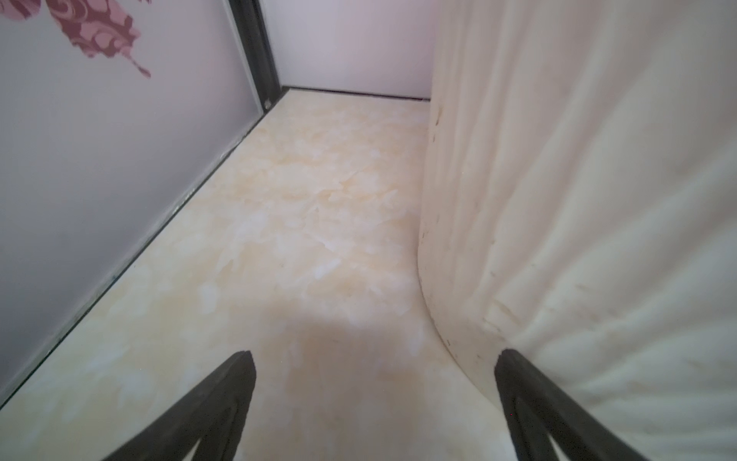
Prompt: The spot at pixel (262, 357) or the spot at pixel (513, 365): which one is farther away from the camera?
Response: The spot at pixel (262, 357)

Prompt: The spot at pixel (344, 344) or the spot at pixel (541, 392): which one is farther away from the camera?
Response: The spot at pixel (344, 344)

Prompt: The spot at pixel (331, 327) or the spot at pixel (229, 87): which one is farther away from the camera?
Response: The spot at pixel (229, 87)

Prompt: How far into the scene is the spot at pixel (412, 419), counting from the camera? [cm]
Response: 14.3 centimetres

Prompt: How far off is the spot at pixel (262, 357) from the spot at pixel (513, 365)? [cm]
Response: 14.5 centimetres

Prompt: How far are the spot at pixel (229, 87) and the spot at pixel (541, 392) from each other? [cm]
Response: 45.2 centimetres

